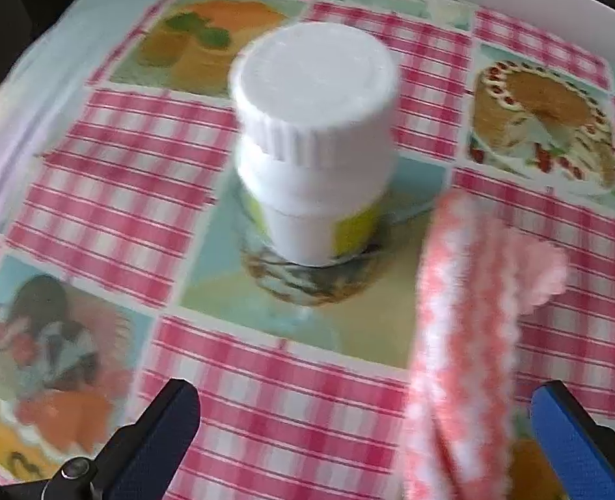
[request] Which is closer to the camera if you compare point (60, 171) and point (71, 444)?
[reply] Point (71, 444)
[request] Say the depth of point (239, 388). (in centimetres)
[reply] 16.5cm
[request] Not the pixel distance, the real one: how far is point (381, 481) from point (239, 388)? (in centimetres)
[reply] 7.3cm
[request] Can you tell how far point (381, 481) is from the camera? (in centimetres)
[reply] 14.7cm
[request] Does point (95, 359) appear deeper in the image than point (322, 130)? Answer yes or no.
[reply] Yes
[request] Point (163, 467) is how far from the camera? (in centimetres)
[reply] 8.4cm
